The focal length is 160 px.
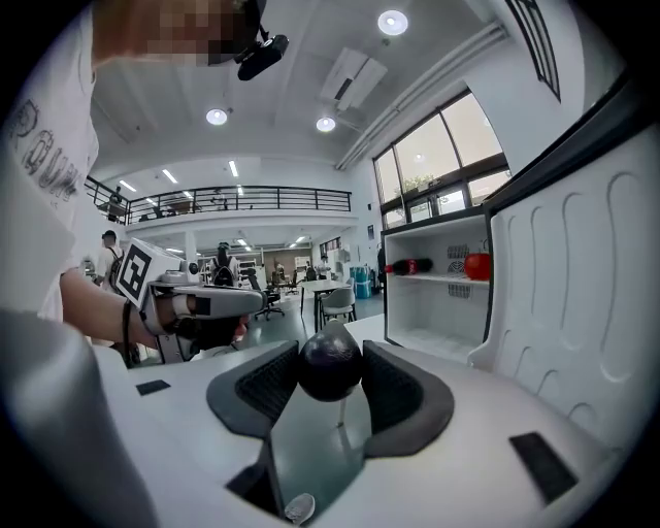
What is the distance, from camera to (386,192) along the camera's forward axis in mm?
4266

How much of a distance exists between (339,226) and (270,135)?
11.962 ft

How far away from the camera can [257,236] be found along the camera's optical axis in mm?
4940

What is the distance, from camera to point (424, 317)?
0.641 meters

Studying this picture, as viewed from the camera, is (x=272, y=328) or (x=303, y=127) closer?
(x=272, y=328)

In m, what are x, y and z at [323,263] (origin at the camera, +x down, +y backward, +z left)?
(-0.034, -5.584, 0.258)

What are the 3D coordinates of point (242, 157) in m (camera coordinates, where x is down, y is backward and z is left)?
(-3.155, -3.698, 2.574)

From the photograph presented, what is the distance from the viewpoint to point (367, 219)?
465.8 cm

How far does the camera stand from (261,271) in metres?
4.830

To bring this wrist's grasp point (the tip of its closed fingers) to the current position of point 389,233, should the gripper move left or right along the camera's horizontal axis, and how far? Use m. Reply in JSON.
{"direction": "right", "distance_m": 0.225}

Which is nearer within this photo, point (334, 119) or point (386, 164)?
point (334, 119)

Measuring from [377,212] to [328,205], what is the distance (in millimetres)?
1611

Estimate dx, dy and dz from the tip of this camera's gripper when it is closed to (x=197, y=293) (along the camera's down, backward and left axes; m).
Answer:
(-0.020, -0.038, 0.144)

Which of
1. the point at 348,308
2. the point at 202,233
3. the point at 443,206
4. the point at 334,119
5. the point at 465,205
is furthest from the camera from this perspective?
the point at 202,233

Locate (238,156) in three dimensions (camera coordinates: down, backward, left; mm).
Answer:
(-3091, -3543, 2615)

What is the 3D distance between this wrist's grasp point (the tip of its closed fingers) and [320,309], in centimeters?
218.0

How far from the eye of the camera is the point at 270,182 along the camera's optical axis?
168.25 inches

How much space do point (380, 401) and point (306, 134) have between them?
5678mm

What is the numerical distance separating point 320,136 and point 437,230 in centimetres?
540.5

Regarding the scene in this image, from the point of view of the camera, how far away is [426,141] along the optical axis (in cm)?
275.6

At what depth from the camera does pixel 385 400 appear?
0.230ft

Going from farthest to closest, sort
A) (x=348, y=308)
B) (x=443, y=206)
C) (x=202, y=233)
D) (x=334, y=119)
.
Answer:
(x=202, y=233) → (x=334, y=119) → (x=443, y=206) → (x=348, y=308)

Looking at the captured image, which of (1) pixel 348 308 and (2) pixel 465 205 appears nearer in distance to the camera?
(1) pixel 348 308

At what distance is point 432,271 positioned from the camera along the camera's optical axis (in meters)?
0.588

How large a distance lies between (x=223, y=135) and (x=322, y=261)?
5.061 m

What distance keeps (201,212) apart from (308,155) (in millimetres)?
3632

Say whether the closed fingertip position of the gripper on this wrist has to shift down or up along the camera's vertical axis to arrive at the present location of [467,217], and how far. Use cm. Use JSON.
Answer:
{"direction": "up", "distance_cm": 16.4}
